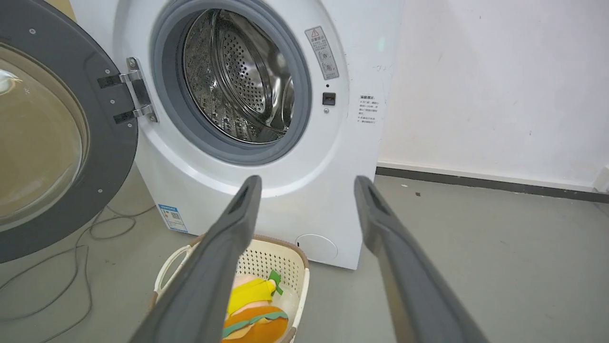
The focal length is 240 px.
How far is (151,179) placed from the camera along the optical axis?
25.17 inches

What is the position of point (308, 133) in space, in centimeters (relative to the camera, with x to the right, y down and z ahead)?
(1.1, -7.5, 46.3)

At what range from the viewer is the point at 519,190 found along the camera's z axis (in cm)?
90.2

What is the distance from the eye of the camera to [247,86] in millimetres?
787

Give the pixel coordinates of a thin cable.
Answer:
(74,247)

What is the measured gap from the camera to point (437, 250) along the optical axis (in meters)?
0.712

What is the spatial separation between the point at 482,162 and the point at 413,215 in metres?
0.354

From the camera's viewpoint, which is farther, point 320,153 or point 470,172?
point 470,172

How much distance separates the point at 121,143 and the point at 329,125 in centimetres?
44.3

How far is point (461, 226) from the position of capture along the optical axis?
0.791 meters

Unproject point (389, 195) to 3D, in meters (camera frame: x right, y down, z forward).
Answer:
(0.350, 0.097, 0.934)

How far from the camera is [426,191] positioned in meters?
0.955

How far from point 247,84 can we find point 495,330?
0.962 metres

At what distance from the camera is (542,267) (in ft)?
2.119

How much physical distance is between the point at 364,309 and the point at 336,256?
142mm

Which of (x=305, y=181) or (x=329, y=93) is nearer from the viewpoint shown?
(x=329, y=93)

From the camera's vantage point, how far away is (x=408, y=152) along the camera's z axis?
0.932 meters

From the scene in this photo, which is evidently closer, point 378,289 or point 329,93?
point 329,93
